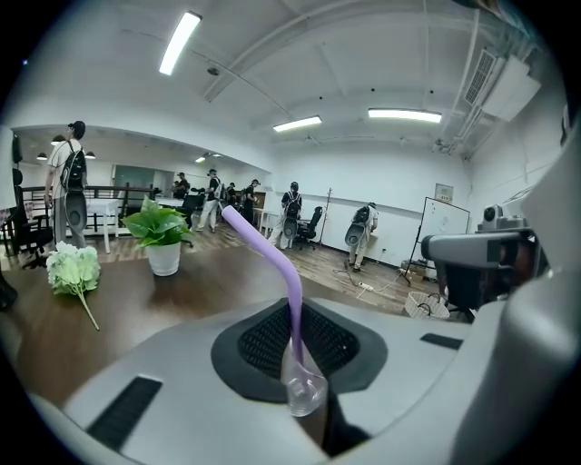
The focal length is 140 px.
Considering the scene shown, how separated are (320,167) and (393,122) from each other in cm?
215.3

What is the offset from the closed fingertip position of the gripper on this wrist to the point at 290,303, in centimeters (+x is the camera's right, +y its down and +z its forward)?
(-0.9, 0.0, -1.6)

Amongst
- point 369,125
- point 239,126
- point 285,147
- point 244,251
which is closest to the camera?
point 244,251

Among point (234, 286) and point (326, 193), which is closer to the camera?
point (234, 286)

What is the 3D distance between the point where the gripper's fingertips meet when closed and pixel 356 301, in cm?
36.2

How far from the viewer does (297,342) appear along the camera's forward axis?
0.099 metres

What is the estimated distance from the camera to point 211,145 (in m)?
2.846

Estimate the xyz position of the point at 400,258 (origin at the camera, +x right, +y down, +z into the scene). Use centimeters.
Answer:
(266.1, 65.5, 281.7)

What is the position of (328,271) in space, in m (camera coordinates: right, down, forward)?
(0.642, 0.702, 2.345)

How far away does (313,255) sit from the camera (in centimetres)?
305.3

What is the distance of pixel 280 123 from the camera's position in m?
3.092

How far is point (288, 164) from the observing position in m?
4.212

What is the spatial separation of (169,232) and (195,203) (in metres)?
2.435

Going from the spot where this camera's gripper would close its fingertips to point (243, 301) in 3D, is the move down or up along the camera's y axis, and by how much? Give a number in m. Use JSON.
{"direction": "down", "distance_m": 0.115}

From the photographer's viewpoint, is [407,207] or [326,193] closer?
[407,207]

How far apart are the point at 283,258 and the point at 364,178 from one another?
12.282 ft

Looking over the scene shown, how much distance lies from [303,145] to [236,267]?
4434 millimetres

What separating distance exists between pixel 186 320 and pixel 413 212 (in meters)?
3.920

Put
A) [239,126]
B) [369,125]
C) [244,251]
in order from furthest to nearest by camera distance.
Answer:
[239,126]
[369,125]
[244,251]

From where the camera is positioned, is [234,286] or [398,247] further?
[398,247]

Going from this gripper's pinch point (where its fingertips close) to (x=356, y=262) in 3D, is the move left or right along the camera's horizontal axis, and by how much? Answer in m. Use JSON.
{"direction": "right", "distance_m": 1.294}

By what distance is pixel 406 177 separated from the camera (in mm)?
2538

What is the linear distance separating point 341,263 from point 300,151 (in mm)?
3492

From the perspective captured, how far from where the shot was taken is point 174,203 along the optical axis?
231.2 cm

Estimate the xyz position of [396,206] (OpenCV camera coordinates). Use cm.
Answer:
(245.1, -59.1, 275.3)

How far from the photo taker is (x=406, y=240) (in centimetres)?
272.5

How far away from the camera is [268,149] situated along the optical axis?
13.648 ft
